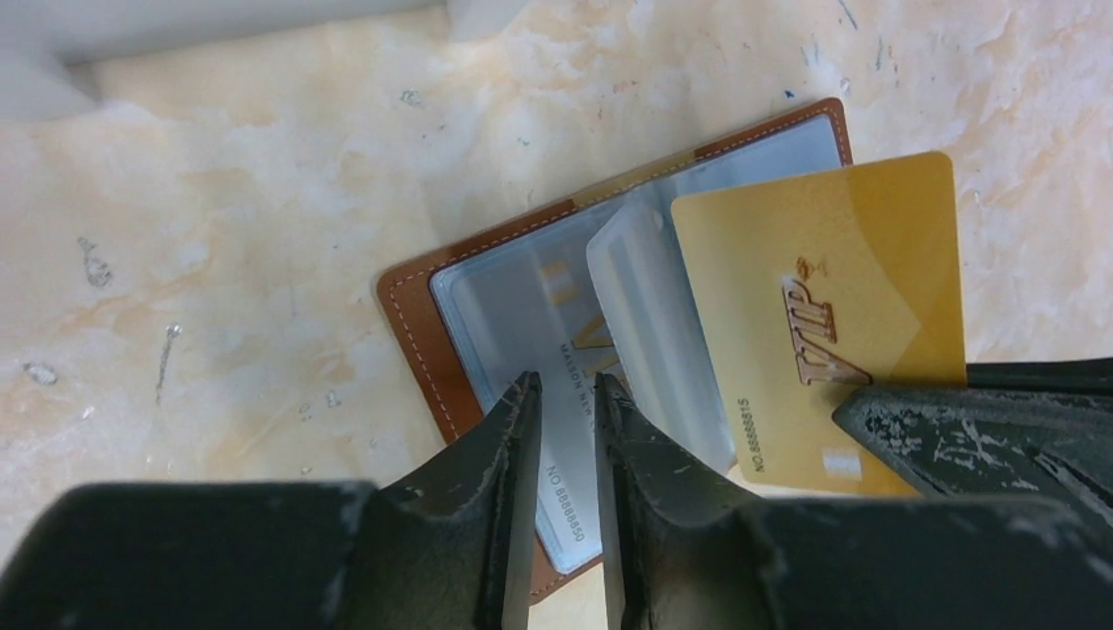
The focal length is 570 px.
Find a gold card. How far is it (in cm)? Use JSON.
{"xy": [820, 252], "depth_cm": 12.1}
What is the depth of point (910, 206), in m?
0.11
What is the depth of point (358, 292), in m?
0.14
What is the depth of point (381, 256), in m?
0.14
